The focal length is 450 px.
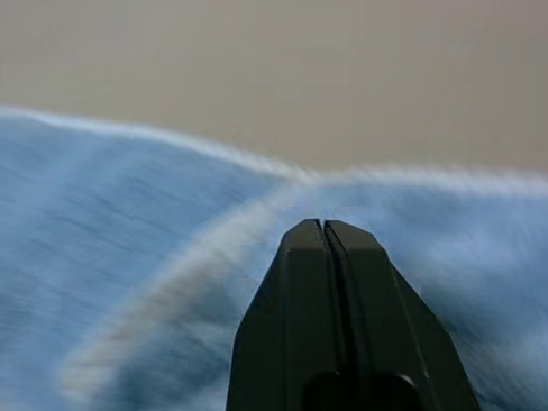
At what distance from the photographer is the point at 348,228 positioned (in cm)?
8.7

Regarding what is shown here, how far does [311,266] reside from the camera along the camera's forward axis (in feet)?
0.244

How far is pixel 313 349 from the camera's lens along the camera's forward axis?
0.204 ft

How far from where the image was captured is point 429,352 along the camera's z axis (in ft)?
0.204

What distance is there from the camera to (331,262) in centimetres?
7.7

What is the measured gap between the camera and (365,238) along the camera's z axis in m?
0.081

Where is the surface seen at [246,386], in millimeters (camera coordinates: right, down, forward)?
(-4, 24, 60)

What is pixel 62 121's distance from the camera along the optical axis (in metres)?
0.215

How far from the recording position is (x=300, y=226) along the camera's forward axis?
0.091 m

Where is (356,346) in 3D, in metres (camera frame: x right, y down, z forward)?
(0.012, 0.020, 0.063)

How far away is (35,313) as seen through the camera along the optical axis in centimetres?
14.3
